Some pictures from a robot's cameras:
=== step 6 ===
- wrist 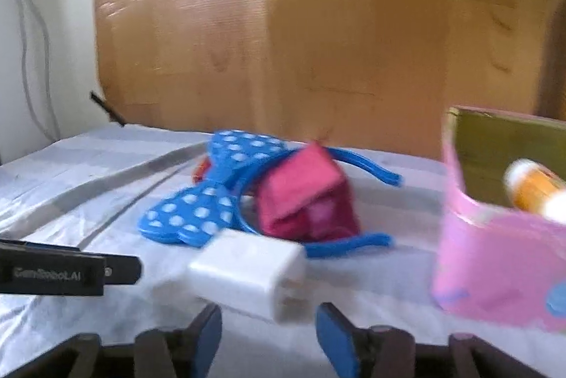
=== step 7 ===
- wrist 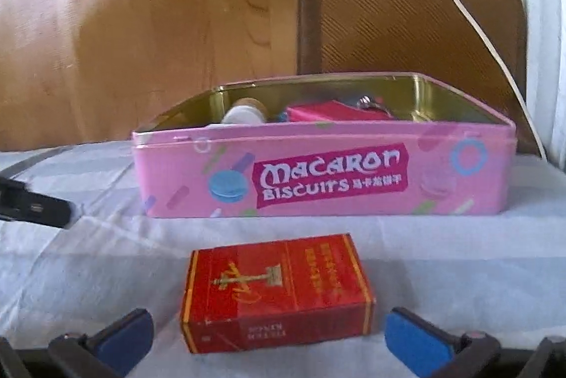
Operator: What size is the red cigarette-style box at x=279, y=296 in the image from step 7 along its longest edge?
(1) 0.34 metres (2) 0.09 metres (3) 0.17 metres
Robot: 2
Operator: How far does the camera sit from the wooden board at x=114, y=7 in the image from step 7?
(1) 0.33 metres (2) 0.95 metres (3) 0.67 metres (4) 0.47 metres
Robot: 4
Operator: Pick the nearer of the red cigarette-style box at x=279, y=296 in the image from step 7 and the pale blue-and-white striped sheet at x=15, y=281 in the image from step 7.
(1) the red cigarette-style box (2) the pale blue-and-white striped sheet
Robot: 1
